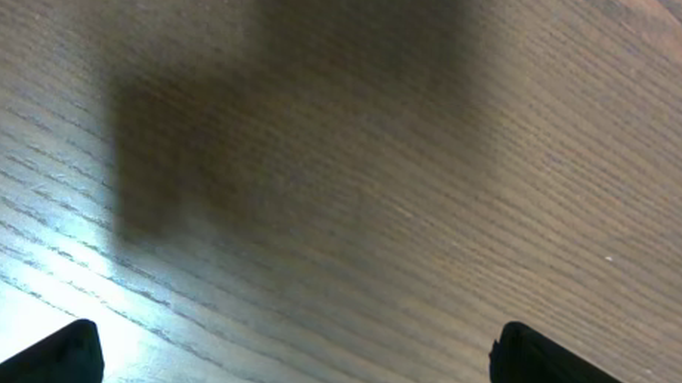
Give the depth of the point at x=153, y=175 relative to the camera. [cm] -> 15.0 cm
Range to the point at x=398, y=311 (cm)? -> 18.4 cm
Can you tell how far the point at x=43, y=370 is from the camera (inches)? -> 2.9 in
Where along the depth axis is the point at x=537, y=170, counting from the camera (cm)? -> 19.4 cm
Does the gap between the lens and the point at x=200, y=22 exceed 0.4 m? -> no
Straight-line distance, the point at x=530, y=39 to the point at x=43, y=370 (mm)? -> 184 mm
